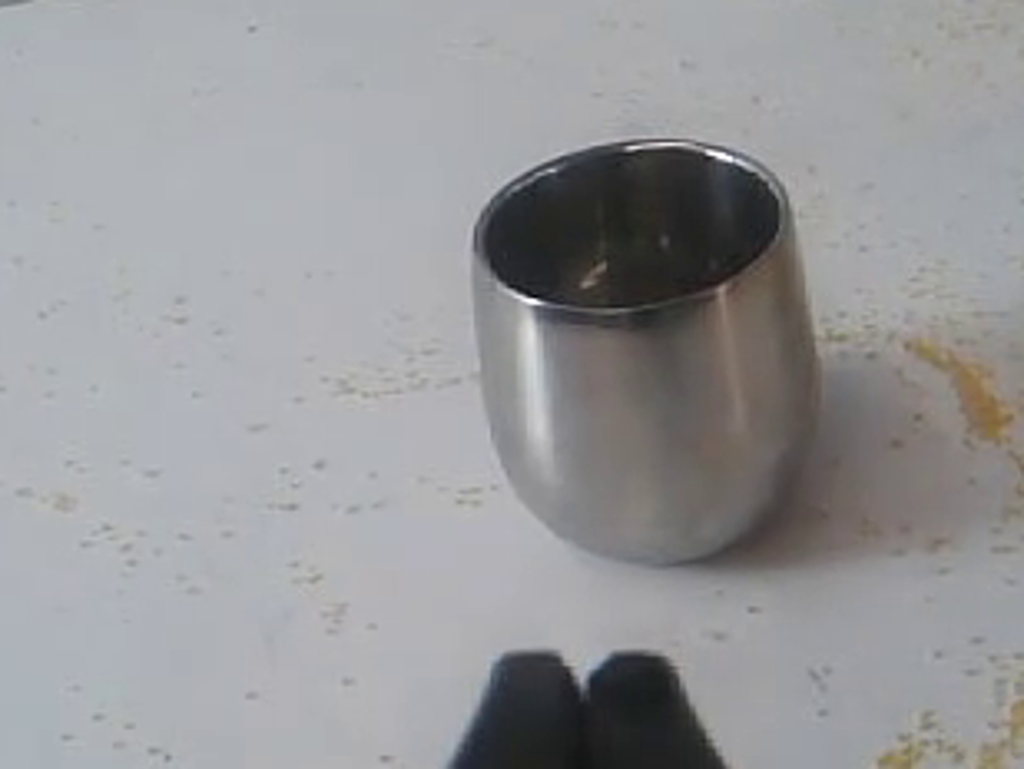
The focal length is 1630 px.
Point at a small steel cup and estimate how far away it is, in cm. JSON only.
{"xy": [588, 236], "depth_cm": 36.3}
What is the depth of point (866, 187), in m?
0.473
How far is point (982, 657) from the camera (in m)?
0.322
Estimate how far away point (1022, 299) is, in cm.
41.9
